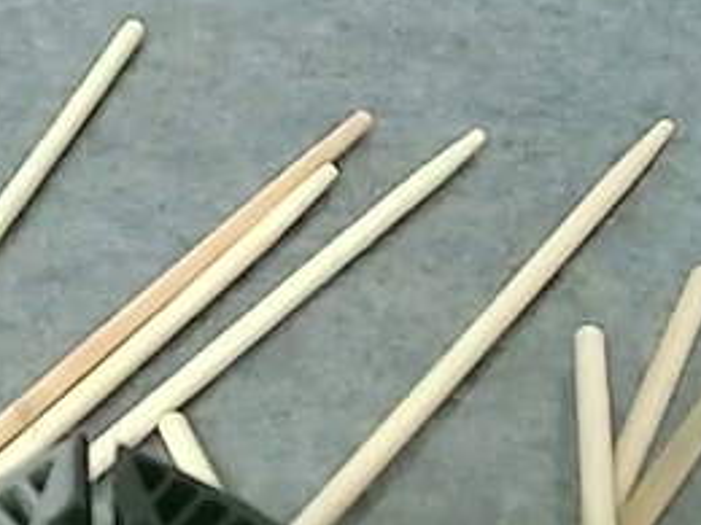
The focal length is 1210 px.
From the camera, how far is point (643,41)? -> about 30.1 cm
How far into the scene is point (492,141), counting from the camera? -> about 28.0 cm
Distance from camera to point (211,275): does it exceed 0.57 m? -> no
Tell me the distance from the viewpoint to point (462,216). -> about 26.6 cm
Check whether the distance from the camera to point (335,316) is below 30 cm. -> yes
